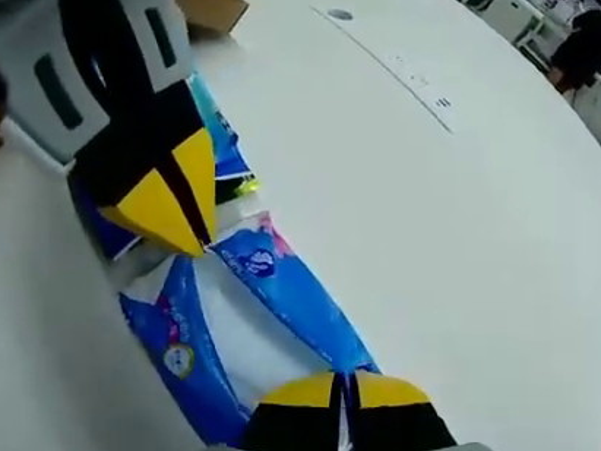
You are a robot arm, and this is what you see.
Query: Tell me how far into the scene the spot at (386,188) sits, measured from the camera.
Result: 245 mm
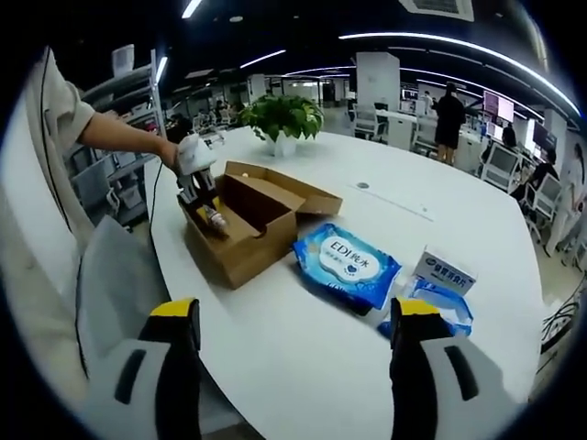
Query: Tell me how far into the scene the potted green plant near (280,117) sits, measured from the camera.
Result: 733 mm
